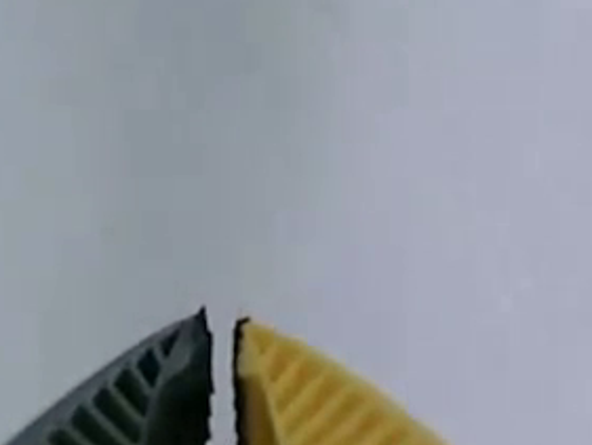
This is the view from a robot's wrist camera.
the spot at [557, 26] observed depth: 25.2cm.
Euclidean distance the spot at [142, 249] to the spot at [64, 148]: 3.4cm.
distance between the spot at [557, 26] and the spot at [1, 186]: 15.2cm.
